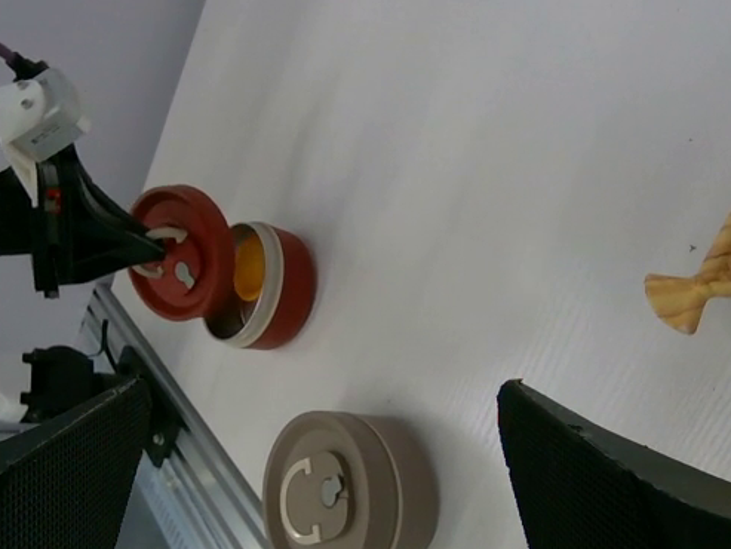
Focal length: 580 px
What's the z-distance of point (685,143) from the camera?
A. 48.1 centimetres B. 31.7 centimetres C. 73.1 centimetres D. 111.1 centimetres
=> B.
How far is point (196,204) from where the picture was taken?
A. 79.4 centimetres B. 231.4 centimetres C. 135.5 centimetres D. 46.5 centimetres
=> D.
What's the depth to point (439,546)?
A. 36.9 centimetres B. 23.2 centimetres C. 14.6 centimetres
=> A.
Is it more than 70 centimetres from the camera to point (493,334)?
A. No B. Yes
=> A.
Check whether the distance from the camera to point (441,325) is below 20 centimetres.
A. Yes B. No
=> B.
